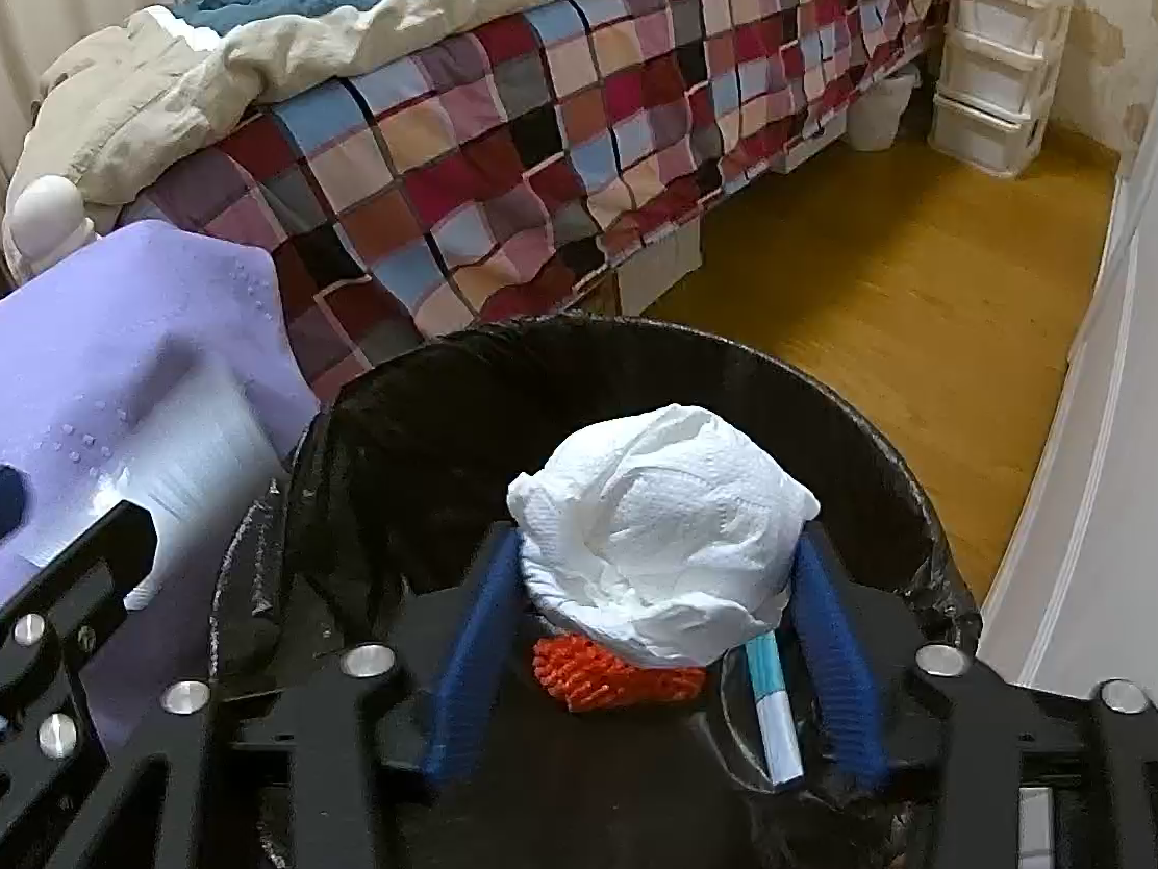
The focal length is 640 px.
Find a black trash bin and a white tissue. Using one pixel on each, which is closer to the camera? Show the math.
Black trash bin: at (612, 855), depth ≈ 19.7 cm
White tissue: at (658, 526), depth ≈ 10.6 cm
Compare the depths: 10.6 < 19.7
Closer: white tissue
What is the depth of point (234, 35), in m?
0.351
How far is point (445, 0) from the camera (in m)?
0.480
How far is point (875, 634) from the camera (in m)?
0.083
